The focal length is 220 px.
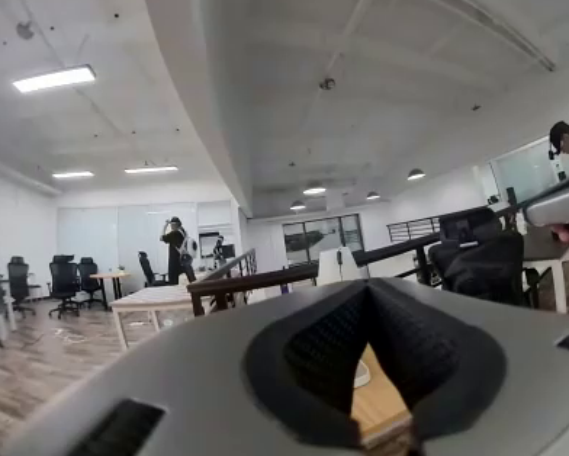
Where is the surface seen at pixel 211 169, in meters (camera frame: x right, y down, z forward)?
(-1.878, -1.392, 5.525)

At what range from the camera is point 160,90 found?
3.009 m

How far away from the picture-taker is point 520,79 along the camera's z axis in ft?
6.644

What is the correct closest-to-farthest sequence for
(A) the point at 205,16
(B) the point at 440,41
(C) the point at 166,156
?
(A) the point at 205,16 → (B) the point at 440,41 → (C) the point at 166,156

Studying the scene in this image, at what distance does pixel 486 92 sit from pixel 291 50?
4233mm

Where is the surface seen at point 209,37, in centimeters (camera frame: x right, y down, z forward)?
(-52.5, -105.2, 101.4)

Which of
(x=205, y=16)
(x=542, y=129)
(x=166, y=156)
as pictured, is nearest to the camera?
(x=205, y=16)

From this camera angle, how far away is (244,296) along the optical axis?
362.8cm

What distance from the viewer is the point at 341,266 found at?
37.41 inches

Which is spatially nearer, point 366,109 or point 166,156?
point 366,109

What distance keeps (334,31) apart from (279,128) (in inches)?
94.80

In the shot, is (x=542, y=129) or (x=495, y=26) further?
(x=542, y=129)

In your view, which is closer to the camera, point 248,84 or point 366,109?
point 248,84

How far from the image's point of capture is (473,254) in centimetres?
81.7

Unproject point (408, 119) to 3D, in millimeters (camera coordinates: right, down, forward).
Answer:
(2679, -2367, 3891)

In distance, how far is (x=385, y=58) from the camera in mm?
2257

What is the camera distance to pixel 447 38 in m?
1.667

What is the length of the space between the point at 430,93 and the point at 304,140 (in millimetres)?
2931

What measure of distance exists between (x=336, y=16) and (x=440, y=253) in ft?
8.617

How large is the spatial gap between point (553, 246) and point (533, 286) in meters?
0.321

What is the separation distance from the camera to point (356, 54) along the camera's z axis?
224.4 cm

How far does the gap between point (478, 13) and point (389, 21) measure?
1140mm

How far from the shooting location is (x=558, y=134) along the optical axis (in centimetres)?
51.4
